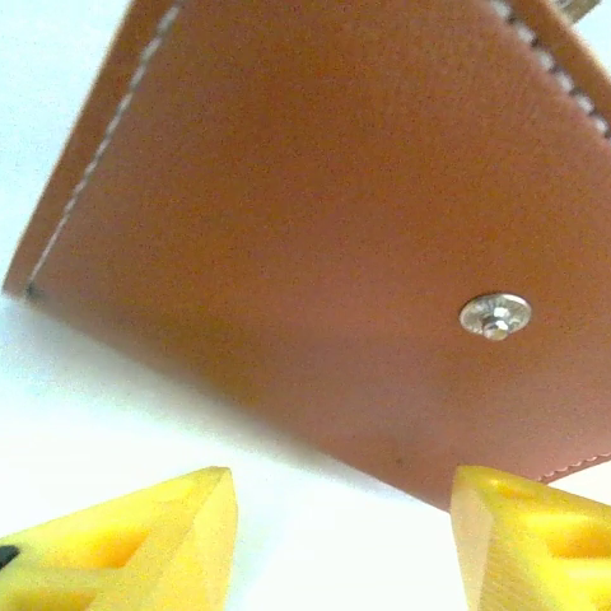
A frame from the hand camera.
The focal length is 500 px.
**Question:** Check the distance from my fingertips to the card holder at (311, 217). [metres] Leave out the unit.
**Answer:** 0.058

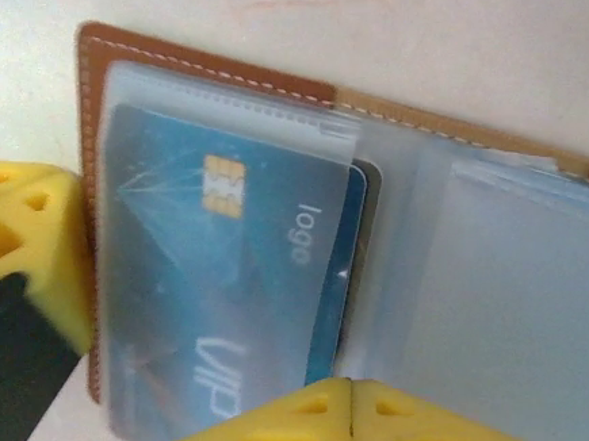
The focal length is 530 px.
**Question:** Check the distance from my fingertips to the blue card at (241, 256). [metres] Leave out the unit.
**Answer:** 0.034

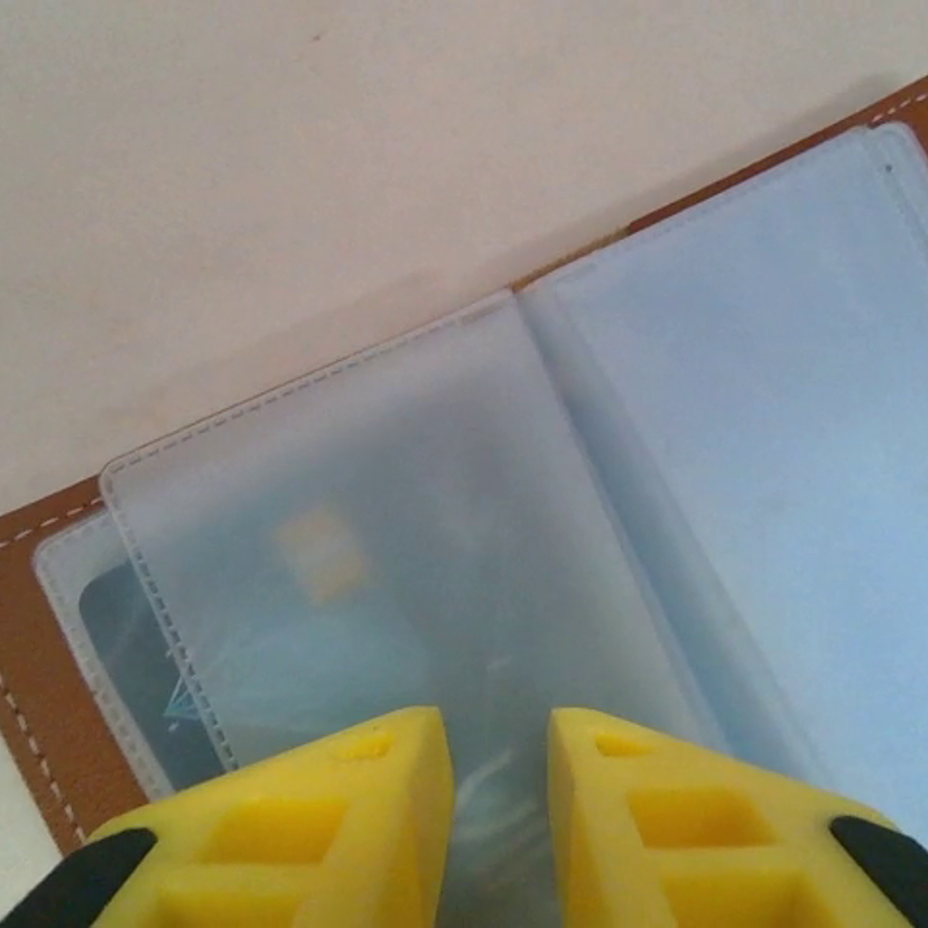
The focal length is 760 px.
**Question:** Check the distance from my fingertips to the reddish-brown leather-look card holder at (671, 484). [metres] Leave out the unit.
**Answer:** 0.046

